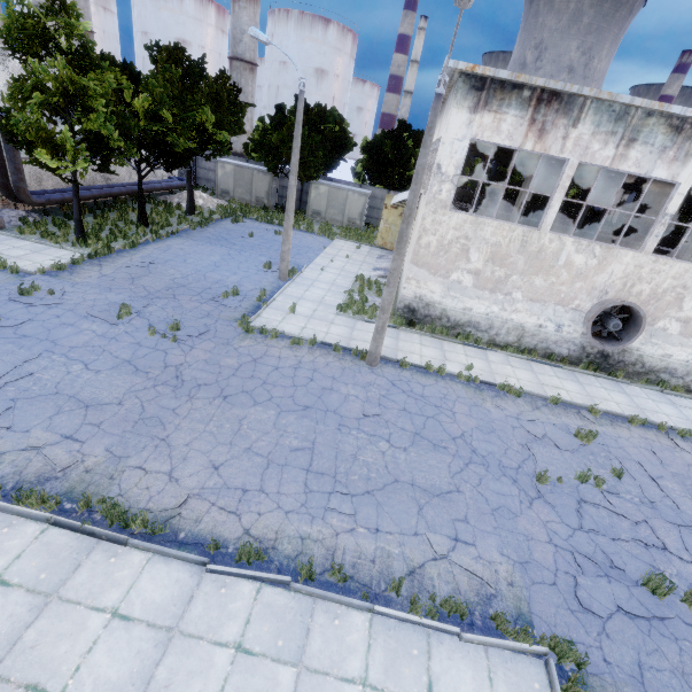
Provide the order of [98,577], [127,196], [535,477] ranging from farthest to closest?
[127,196] → [535,477] → [98,577]

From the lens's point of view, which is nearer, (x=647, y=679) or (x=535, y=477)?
(x=647, y=679)

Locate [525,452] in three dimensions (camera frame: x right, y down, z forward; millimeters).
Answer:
(5360, 3189, 10871)

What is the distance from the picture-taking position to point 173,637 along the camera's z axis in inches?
223

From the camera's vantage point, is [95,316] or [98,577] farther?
[95,316]

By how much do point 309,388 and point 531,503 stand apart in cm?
692

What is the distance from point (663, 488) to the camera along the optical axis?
1045 centimetres

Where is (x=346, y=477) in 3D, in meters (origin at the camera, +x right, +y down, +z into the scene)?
(0.01, 3.19, 8.88)

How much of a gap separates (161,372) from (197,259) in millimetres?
10778

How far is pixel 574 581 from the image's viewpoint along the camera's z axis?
24.8 ft

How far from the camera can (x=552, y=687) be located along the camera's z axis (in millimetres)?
5850

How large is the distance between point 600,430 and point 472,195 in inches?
951

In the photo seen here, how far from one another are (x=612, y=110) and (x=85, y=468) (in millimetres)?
18917

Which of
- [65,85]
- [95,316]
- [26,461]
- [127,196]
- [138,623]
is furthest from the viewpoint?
[127,196]

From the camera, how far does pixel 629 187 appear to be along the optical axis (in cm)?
2868

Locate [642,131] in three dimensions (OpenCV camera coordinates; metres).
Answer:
(10.44, -7.56, 12.71)

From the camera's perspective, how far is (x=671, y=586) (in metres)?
7.42

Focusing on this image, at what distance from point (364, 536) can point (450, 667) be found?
2.49m

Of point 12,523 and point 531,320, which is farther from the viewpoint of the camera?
point 531,320

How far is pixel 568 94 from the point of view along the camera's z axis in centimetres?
1261

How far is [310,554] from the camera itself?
711 centimetres

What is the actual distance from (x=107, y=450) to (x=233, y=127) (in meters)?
26.3

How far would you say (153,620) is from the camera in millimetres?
5787
